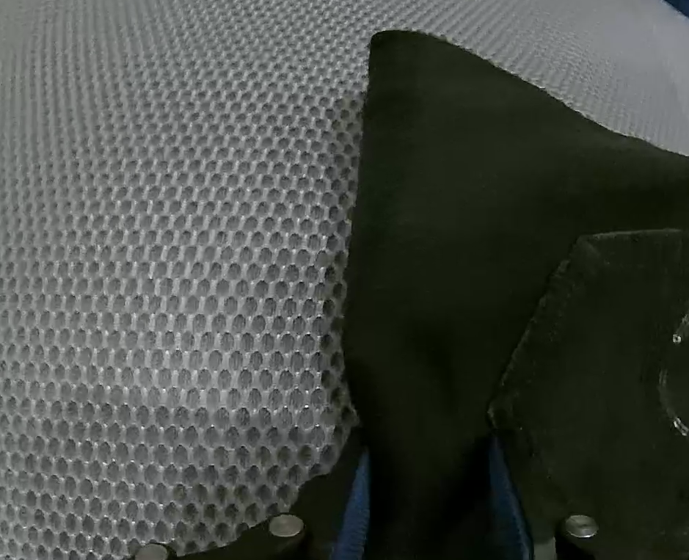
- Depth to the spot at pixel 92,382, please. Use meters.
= 0.114
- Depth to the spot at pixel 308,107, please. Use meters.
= 0.157
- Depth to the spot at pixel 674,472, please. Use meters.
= 0.115
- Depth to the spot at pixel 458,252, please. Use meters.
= 0.123
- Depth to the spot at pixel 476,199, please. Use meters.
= 0.128
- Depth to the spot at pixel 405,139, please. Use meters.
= 0.137
